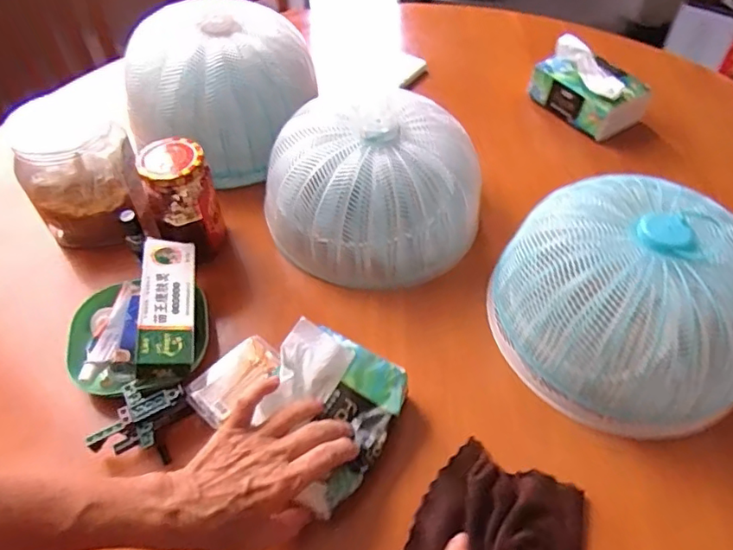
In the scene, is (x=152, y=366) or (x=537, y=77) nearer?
(x=152, y=366)

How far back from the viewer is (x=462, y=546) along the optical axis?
1.399 ft

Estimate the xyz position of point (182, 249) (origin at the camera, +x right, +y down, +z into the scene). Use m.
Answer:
(-0.183, -0.025, 0.564)

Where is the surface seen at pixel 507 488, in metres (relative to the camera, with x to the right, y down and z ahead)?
(0.112, 0.169, 0.448)

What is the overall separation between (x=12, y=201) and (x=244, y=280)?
904 millimetres

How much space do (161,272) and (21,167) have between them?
19.2cm

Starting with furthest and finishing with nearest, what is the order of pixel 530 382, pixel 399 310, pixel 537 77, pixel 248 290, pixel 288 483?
1. pixel 537 77
2. pixel 248 290
3. pixel 399 310
4. pixel 530 382
5. pixel 288 483

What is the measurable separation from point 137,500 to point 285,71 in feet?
1.717

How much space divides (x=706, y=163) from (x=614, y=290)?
1.416ft

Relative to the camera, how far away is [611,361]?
45.9cm

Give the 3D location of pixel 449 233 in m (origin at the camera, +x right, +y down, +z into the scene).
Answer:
(0.092, -0.045, 0.624)

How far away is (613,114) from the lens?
2.414 feet

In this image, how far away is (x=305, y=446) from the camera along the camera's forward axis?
0.419 meters

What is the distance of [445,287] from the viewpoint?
61.2 cm

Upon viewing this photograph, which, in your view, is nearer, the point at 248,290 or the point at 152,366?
the point at 152,366

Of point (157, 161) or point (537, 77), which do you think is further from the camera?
point (537, 77)

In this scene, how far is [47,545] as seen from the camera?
0.335 m

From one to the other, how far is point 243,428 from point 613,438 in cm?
31.3

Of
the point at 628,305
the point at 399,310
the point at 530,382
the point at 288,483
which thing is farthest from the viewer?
the point at 399,310

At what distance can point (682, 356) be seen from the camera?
1.490 ft

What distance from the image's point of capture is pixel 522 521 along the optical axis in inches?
17.05

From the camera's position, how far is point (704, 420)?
49.0 cm

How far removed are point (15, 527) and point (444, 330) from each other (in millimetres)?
388
